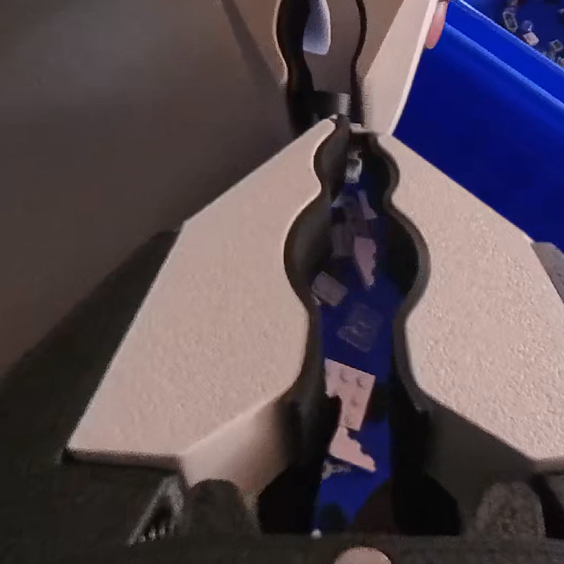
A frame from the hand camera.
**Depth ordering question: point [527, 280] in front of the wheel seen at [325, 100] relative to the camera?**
Yes

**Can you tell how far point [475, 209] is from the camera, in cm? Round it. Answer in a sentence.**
Point [475, 209] sits 10 centimetres from the camera.

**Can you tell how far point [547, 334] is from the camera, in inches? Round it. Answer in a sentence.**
Point [547, 334] is at a depth of 3 inches.

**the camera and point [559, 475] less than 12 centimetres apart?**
Yes

